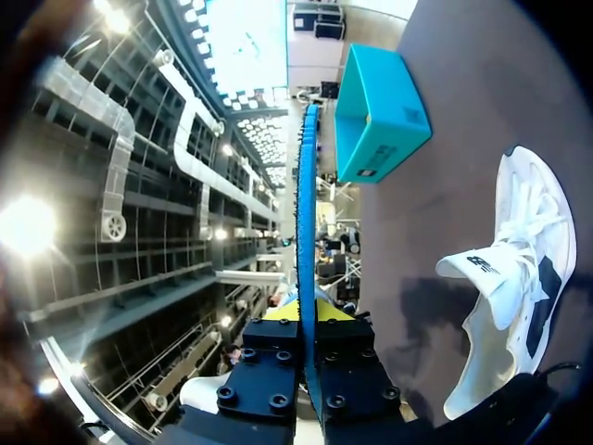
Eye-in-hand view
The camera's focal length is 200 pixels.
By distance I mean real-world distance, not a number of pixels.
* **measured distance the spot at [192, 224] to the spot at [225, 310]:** 3.59 m.
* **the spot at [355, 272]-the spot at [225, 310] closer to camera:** The spot at [355, 272].
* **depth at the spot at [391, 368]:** 0.45 m.
